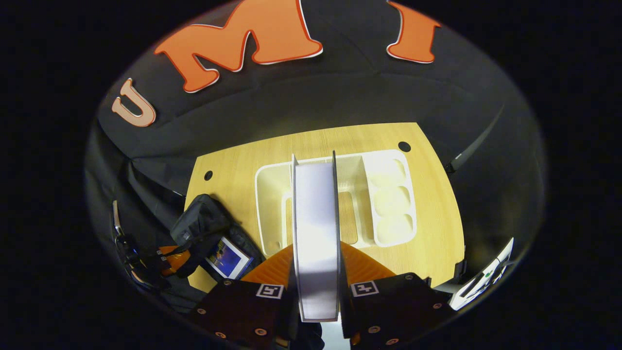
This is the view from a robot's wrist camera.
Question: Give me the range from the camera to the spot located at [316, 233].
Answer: About 11.3 cm.

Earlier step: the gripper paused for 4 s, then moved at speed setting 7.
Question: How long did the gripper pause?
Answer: The gripper paused for 4 s.

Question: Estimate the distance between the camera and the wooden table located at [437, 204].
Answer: About 38.9 cm.

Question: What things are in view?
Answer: Table, white tray, gripper, orange letters, black bag-like item

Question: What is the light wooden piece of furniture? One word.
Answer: Table

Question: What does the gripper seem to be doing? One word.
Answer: Holding

